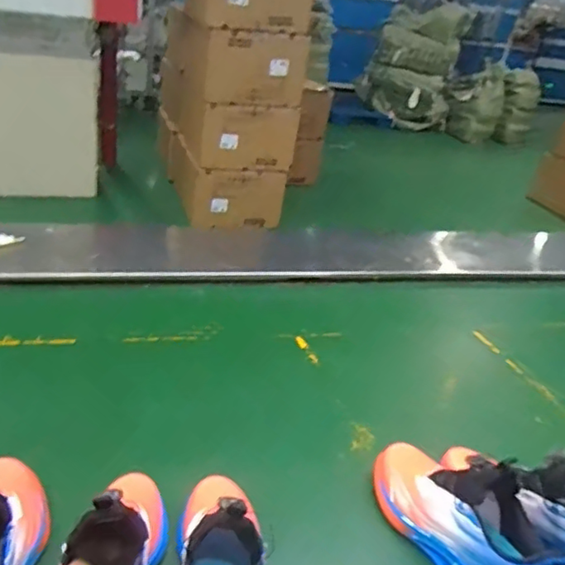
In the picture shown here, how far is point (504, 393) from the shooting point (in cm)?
99.0

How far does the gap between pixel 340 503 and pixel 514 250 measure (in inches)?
58.94

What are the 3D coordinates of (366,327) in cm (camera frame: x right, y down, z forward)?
(15.1, 9.0, 108.1)

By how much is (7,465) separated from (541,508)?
0.614 m

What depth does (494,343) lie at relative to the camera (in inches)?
45.73

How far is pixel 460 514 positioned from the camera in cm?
62.8

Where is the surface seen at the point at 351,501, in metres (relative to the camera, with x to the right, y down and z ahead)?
(0.086, 0.284, 0.718)

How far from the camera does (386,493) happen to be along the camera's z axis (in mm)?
704

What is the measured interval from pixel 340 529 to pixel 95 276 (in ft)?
2.110

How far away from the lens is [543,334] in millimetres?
1227

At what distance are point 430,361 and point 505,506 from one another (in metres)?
0.392

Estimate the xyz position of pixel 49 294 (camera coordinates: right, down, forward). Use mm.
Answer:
(-427, 23, 986)

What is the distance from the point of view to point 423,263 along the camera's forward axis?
1.431 metres

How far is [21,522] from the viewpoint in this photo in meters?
0.524

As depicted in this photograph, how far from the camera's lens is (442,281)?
1345 millimetres

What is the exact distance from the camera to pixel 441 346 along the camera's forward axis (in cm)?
108.3
